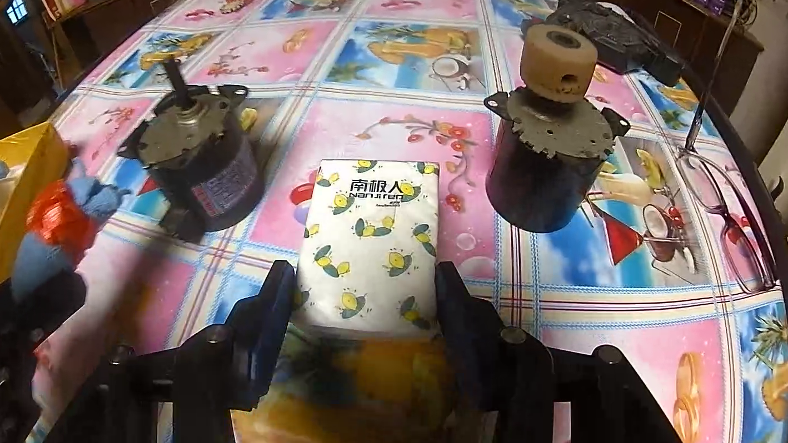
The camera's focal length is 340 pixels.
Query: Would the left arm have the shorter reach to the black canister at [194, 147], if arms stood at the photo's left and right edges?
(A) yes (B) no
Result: A
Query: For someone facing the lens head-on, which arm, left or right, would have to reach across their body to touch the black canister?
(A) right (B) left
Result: B
